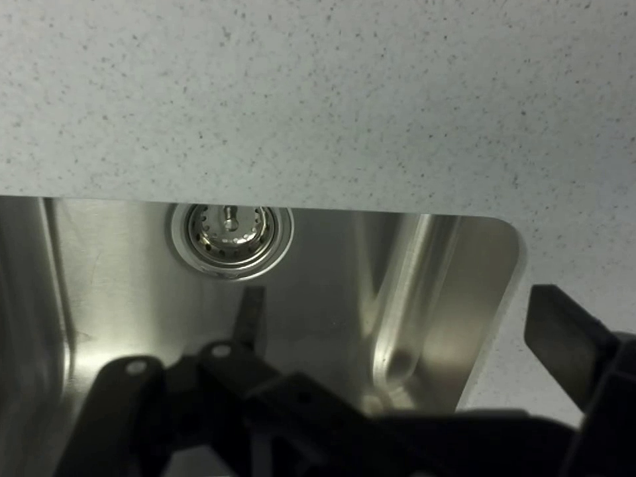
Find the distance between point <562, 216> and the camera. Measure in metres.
0.318 metres
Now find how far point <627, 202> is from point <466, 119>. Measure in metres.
0.135 metres
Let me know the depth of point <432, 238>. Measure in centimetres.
46.3 centimetres
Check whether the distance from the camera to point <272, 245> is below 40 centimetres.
no
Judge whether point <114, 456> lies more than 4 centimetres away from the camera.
yes
